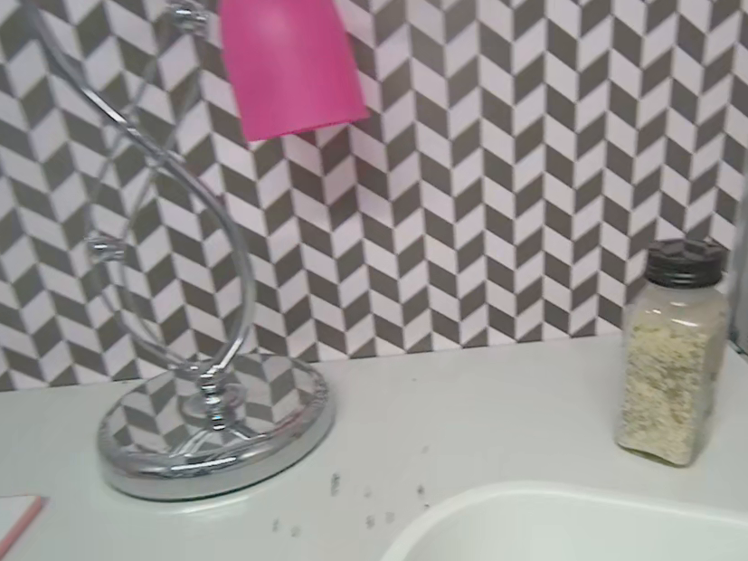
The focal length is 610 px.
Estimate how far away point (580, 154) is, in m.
0.495
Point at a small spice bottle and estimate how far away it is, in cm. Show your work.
Pixel: (679, 315)
Edge pixels: (625, 345), (723, 357)
Span in pixels = √((723 - 625)² + (357 - 345)²) = 99 px
Real span ≈ 5.5 cm
Depth = focal length × real span / span in pixels = 610 × 5.5 / 99 = 33.9 cm
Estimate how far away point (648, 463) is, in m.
0.361
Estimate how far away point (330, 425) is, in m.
0.411
